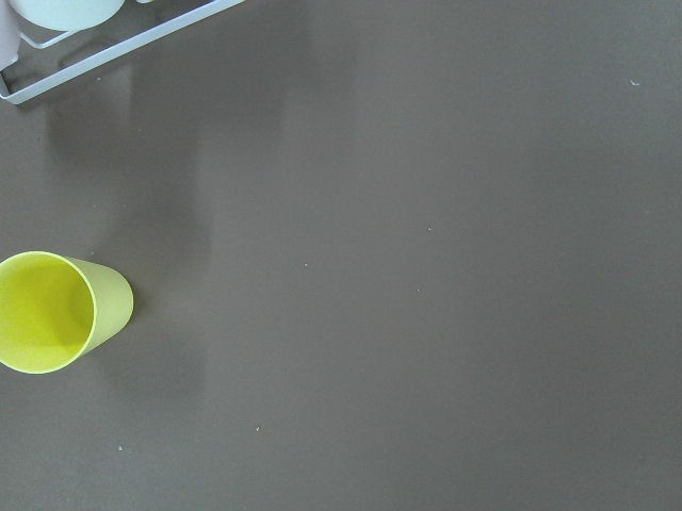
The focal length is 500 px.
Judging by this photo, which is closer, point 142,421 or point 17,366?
point 17,366

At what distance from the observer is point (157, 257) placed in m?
0.380

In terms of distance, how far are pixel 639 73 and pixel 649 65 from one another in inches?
0.41

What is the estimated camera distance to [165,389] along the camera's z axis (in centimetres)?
37.9

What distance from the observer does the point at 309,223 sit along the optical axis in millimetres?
382

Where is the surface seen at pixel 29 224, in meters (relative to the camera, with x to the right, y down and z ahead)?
(-0.240, -0.026, 0.380)

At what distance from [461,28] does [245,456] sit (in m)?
0.371

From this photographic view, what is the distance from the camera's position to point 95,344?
325 millimetres

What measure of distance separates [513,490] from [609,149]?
0.901 ft

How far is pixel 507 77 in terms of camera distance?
1.266 ft

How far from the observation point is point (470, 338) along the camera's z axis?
1.255 feet

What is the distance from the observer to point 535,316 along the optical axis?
383 mm

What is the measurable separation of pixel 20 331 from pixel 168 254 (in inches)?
4.28

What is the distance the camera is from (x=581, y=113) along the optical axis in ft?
1.267

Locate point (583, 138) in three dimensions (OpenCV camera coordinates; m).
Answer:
(0.188, -0.093, 0.386)

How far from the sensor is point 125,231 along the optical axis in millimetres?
380

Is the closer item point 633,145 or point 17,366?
point 17,366

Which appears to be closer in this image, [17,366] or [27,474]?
[17,366]

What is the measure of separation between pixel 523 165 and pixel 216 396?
296mm

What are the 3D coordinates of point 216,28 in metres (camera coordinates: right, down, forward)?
(-0.097, -0.179, 0.384)

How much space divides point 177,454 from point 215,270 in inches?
5.63
